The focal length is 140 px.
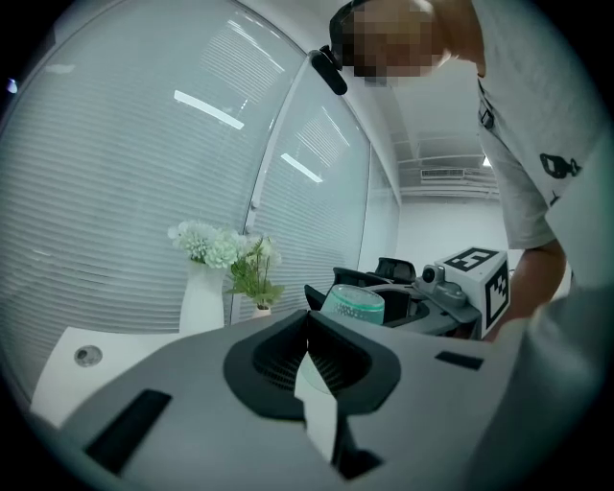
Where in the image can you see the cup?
[354,306]

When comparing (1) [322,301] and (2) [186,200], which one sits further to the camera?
(1) [322,301]

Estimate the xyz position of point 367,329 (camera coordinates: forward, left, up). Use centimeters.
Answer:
(7.4, -3.5, -5.0)

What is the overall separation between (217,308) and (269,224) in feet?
1.347

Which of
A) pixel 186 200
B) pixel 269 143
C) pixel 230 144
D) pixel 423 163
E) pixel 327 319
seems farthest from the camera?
pixel 423 163

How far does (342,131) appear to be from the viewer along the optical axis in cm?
96.8

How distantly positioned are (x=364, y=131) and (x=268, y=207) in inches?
59.05

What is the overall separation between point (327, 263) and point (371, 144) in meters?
1.522

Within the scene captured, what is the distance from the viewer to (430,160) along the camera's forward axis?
2244 mm

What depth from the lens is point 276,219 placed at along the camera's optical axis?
2.010 ft

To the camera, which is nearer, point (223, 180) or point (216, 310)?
point (216, 310)

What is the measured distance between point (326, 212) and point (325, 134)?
52.5cm

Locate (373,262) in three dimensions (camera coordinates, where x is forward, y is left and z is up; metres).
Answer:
(1.669, -0.804, -0.233)

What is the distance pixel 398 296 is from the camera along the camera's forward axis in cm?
15.8

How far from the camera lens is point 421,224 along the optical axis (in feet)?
9.170

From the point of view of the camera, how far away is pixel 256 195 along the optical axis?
20.43 inches

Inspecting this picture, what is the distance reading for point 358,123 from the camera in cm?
118.8

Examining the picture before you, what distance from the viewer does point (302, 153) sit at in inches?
27.02
